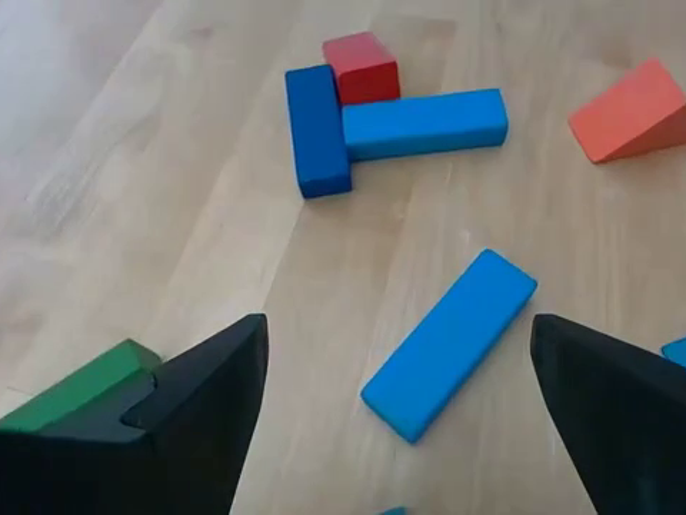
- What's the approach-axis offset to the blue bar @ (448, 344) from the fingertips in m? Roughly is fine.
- approx. 0.05 meters
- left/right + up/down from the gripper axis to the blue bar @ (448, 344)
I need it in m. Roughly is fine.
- 0.02 meters right, 0.03 meters down
